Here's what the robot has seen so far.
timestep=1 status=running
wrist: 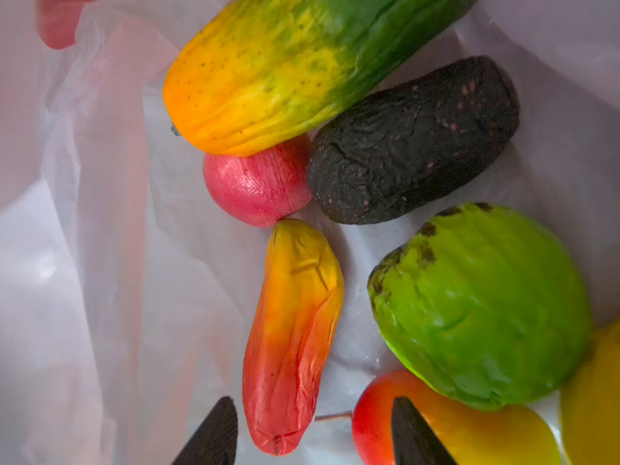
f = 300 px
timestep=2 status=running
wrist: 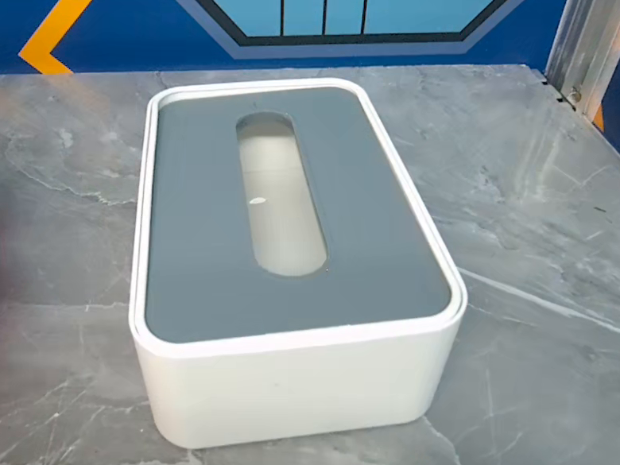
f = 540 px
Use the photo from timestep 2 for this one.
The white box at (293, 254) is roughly 124 mm across.
